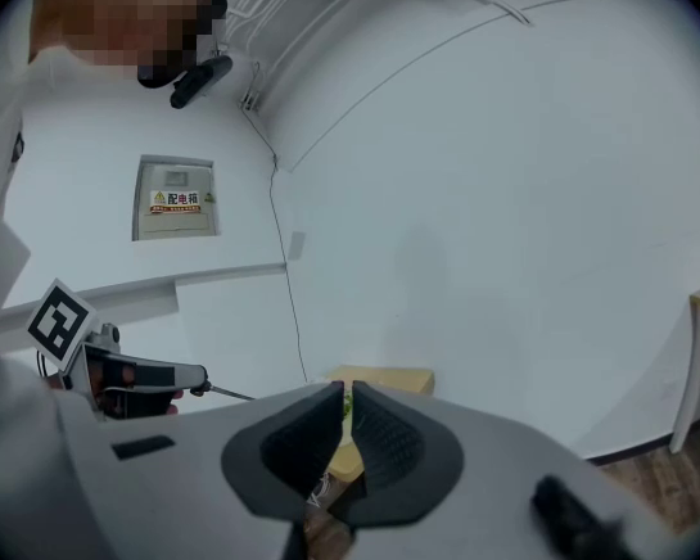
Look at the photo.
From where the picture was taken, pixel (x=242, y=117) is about 50.2 in away.
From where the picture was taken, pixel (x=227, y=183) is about 42.4 in away.
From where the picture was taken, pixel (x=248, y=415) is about 2.4 in away.
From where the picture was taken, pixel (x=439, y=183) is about 28.6 in away.
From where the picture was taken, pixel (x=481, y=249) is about 26.1 in away.
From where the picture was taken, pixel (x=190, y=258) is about 32.2 in away.
